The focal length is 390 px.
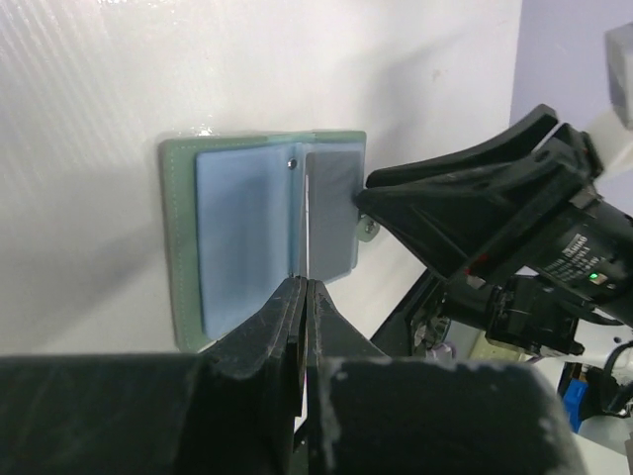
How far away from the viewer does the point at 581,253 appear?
0.708 ft

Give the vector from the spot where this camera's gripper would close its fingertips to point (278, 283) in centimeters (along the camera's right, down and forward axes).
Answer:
(-2.1, 0.9, 8.2)

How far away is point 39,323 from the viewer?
0.139m

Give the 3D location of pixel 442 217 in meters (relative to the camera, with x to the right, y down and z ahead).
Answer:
(0.075, -0.015, 0.239)

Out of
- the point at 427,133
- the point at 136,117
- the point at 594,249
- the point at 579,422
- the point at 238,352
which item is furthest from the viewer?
the point at 579,422

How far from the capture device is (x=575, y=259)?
219 mm

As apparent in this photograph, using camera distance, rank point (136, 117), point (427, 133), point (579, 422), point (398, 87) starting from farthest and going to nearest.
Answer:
point (579, 422), point (427, 133), point (398, 87), point (136, 117)

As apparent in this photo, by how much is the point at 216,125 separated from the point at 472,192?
0.143 metres

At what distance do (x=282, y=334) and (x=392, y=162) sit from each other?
0.258 m

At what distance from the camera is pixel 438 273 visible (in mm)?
252

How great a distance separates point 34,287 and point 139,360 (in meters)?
0.132

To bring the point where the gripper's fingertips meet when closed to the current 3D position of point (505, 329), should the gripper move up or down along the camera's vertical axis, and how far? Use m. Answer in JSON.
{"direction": "down", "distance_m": 0.078}

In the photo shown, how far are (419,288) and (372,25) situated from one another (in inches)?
11.16

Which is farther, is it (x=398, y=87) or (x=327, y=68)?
(x=398, y=87)

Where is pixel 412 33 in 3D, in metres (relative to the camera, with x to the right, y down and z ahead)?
(0.072, -0.163, 0.301)

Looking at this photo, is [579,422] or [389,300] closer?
[389,300]

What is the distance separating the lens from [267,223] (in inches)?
8.36

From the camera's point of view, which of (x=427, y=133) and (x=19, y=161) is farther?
(x=427, y=133)

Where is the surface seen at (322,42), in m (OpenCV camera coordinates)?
(0.001, -0.115, 0.222)

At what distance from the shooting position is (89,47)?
0.131 metres

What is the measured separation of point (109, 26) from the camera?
13.5cm

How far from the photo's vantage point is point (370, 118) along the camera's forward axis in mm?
280

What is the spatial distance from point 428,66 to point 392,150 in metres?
0.088

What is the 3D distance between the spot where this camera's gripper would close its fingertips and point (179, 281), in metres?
0.070

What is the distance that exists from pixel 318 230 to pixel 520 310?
0.285m

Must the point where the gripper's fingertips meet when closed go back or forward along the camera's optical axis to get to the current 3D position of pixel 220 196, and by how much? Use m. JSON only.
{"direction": "forward", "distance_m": 0.035}

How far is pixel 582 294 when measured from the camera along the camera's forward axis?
23.4 cm
